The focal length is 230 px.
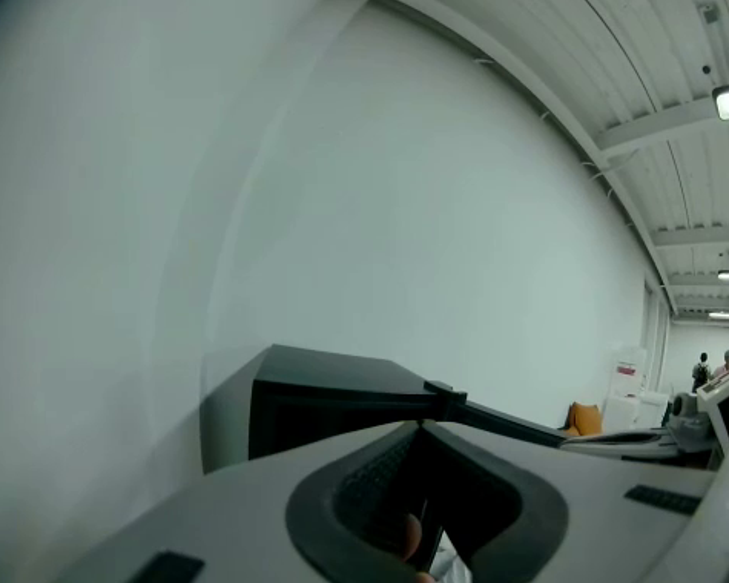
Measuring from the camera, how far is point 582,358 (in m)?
1.13

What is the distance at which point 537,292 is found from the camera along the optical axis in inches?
39.07

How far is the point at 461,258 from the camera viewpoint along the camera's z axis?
86.1 cm

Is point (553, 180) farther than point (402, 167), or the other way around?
point (553, 180)

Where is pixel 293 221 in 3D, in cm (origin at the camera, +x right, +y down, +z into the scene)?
(-21.4, -20.9, 69.4)

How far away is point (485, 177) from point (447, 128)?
27.9cm

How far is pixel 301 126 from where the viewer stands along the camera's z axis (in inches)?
27.60

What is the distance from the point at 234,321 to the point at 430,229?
71.4 cm

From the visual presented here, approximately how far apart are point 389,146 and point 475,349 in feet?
2.85

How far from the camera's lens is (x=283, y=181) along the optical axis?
684mm

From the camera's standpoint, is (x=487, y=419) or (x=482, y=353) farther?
(x=482, y=353)

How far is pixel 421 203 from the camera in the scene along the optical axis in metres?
0.82

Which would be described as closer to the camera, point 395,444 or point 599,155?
point 395,444

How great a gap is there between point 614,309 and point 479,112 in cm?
195.9

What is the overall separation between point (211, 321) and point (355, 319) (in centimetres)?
41.5

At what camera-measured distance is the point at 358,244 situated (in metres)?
0.75

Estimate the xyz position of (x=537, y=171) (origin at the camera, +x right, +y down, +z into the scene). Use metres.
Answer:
(0.959, -0.728, 1.031)

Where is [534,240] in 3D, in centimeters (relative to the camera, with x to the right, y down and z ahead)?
(87.1, -28.9, 99.6)

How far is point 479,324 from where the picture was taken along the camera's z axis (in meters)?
0.88

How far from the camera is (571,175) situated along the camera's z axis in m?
1.15

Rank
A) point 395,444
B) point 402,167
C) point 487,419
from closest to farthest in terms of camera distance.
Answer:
point 395,444 → point 487,419 → point 402,167

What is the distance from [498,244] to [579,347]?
103.8 centimetres

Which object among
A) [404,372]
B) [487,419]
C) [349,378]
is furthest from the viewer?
[404,372]
